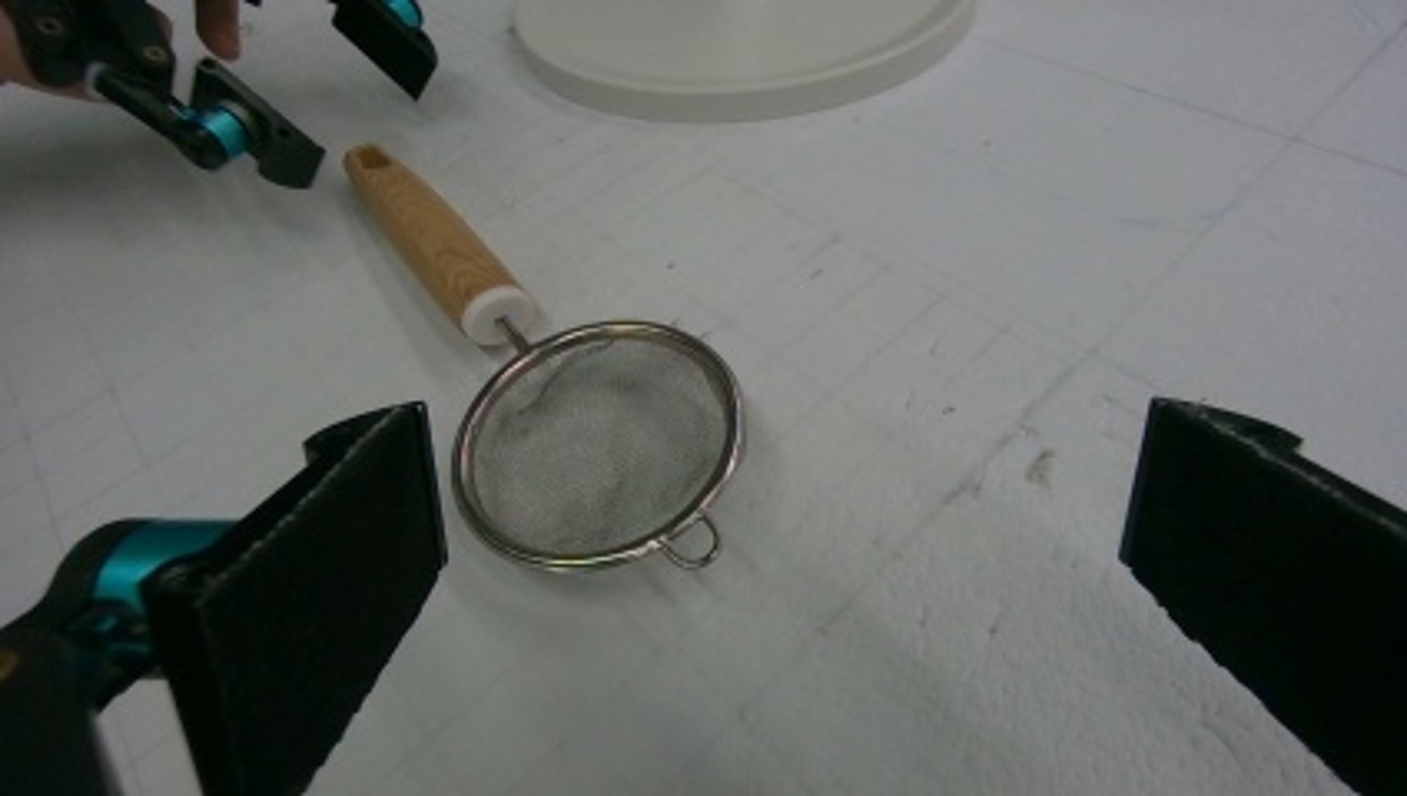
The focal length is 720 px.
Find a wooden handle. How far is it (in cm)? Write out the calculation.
Pixel: (476, 290)
Opposite edges: (406, 264), (460, 220)
Size in the image = sqrt((460 - 406)^2 + (264 - 220)^2) = 70 px
Real size: about 2.0 cm
Distance from the camera = focal length * real size / size in the image = 720 * 2.0 / 70 = 20.6 cm
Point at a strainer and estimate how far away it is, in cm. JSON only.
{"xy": [598, 442], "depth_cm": 18.0}
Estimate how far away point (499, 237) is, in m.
0.238
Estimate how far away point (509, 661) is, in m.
0.148
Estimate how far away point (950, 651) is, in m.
0.140
